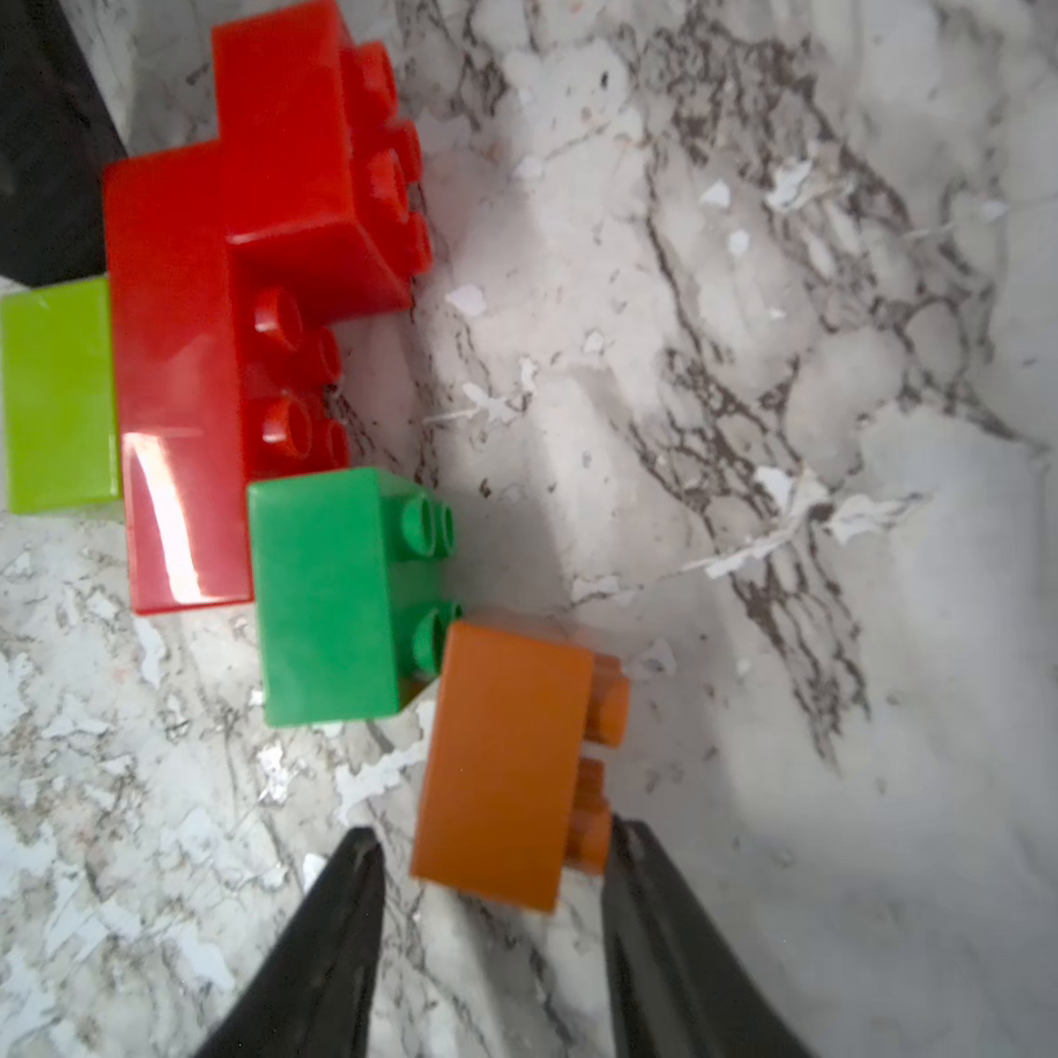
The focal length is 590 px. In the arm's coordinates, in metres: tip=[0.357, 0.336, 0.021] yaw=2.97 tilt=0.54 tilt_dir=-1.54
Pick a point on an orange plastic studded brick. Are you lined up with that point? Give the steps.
Orange plastic studded brick: pixel (501, 762)
Going straight down, the gripper lands at: (490, 831)
Gap right in the picture ≈ 0.004 m
Gap up in the picture ≈ 0.021 m
Picture right, in the arm's axes = (cos(yaw), sin(yaw)) = (cos(2.97), sin(2.97)) = (-0.985, 0.171)
Picture up, in the arm's axes = (-sin(yaw), cos(yaw)) = (-0.171, -0.985)
Move = gap right * picture right + gap up * picture up = 0.004 * (-0.985, 0.171) + 0.021 * (-0.171, -0.985) = (-0.008, -0.020) m
New position = tip + move = (0.357, 0.336) + (-0.008, -0.020) = (0.349, 0.316) m
Distance to move = sqrt((-0.008)^2 + (-0.020)^2) = 0.022 m
Lined up (within 0.02 m)? 0.022 >= 0.02, so no
